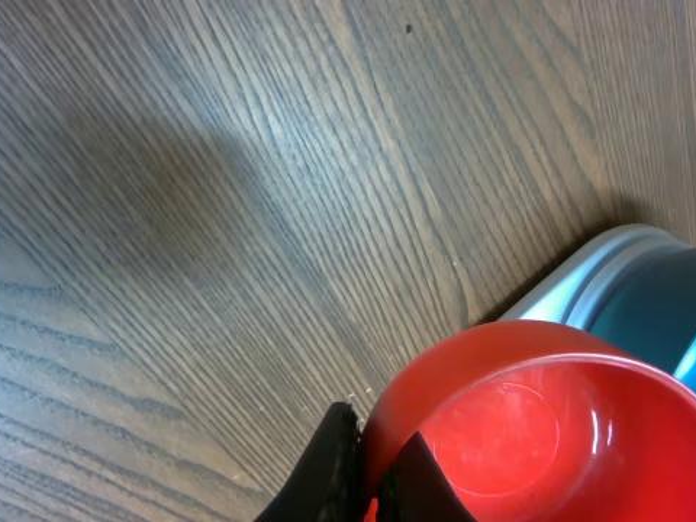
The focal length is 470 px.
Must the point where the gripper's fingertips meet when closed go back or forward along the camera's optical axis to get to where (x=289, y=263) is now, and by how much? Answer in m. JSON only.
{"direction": "forward", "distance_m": 0.132}

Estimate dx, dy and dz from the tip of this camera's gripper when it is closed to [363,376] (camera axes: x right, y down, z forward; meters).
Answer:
(0.004, 0.031, 0.171)

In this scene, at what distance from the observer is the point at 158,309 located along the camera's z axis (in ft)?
0.689

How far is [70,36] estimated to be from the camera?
16.9 centimetres

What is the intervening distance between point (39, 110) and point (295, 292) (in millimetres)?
124

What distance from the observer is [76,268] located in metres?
0.192

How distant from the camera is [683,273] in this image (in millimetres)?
235

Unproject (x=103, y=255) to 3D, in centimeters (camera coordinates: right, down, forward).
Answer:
(-9.8, -0.2, 19.5)

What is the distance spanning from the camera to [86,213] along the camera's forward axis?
0.188 m

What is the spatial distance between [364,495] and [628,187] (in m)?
0.312

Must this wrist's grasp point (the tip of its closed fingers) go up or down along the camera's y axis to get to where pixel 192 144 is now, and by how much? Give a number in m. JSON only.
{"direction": "up", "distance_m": 0.081}

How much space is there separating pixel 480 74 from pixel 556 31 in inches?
2.14

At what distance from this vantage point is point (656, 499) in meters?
0.101

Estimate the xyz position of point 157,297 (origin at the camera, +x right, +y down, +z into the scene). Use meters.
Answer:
(-0.082, 0.016, 0.208)

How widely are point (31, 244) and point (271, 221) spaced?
0.302ft

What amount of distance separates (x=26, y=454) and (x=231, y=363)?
0.090 meters

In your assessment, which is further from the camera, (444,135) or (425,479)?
(444,135)

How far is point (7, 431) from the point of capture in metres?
0.201

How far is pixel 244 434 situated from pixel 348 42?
0.197 metres

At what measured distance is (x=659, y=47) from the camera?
281 mm

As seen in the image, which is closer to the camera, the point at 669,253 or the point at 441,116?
the point at 441,116

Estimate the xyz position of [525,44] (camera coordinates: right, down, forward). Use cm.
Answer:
(9.4, -11.5, 24.3)

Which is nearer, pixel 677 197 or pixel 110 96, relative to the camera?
pixel 110 96

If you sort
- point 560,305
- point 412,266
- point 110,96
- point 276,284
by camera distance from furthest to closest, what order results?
point 560,305 → point 412,266 → point 276,284 → point 110,96

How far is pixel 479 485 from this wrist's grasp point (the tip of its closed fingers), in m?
0.030

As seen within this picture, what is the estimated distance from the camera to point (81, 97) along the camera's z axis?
176 millimetres

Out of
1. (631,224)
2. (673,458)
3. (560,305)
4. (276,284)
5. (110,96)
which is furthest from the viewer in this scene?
(631,224)
